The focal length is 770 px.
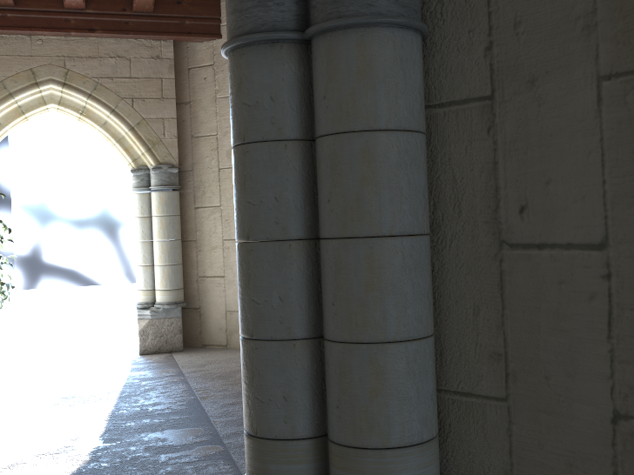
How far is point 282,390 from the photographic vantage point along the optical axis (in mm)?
1796

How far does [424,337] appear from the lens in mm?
1731

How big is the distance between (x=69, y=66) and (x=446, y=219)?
19.8ft

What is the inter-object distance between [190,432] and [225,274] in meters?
3.19

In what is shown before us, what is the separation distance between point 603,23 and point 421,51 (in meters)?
0.41

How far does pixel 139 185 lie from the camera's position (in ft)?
24.2

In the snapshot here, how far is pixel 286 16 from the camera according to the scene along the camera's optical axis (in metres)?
1.78

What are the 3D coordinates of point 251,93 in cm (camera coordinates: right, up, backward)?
(-15, 34, -181)

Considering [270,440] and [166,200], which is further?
[166,200]

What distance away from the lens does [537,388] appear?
5.43 feet

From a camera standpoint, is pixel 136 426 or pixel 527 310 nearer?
pixel 527 310

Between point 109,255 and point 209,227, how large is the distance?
2061mm

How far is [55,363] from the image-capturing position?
275 inches

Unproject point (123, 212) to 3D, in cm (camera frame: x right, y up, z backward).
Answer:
(-224, 29, -901)

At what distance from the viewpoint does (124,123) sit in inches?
283

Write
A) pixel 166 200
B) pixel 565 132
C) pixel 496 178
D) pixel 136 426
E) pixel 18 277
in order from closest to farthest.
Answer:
1. pixel 565 132
2. pixel 496 178
3. pixel 136 426
4. pixel 166 200
5. pixel 18 277

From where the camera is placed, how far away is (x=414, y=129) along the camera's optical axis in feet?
5.62

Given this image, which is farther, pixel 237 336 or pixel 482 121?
pixel 237 336

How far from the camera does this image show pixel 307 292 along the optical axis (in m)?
1.80

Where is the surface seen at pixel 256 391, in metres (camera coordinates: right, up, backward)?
(-0.14, -0.36, -1.83)

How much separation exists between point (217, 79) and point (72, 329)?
4056mm

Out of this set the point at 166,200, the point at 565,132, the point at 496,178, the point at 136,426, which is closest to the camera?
the point at 565,132

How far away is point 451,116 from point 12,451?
3.25m
